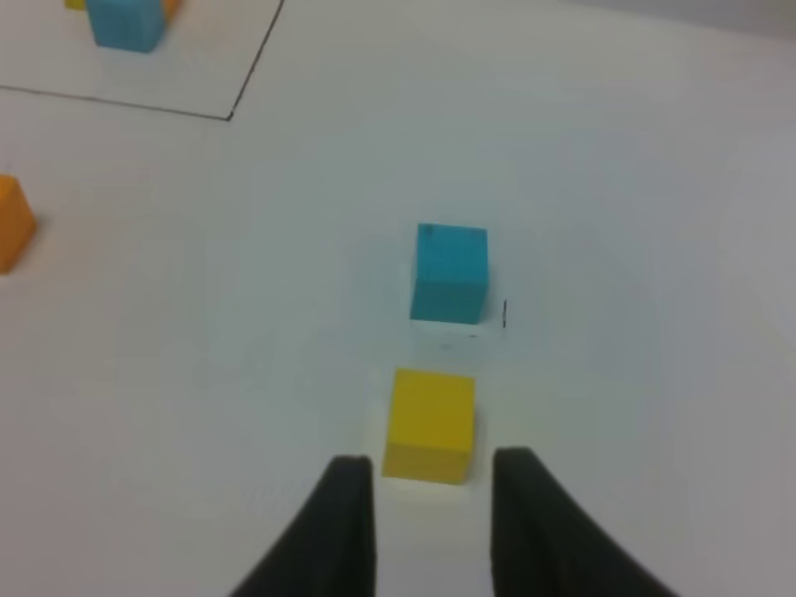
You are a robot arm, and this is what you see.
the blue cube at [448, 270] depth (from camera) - 41.1 centimeters
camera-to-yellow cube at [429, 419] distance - 35.7 centimeters
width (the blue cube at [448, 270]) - 4.1 centimeters
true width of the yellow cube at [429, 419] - 4.0 centimeters
